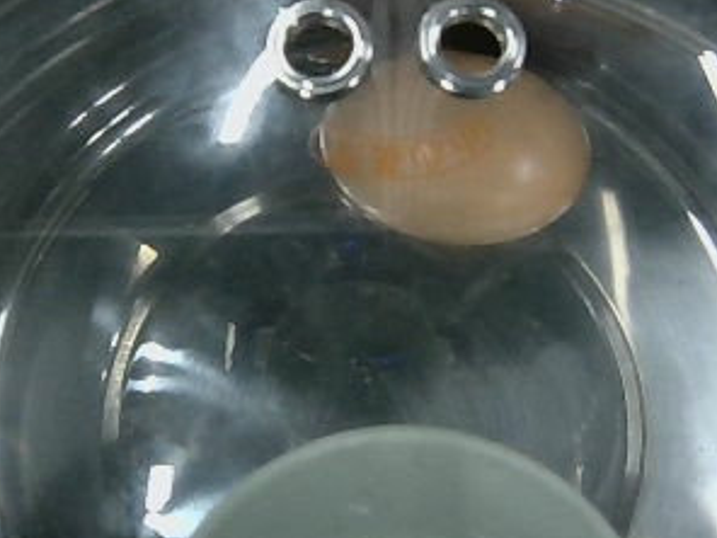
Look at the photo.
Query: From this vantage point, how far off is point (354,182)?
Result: I'd estimate 240 mm.
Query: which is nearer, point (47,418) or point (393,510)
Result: It looks like point (393,510) is nearer.
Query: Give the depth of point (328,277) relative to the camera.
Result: I'd estimate 251 mm.
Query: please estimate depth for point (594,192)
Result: Its depth is about 238 mm.
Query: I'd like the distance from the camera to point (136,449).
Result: Approximately 252 mm.
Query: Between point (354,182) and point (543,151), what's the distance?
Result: They're about 40 mm apart.
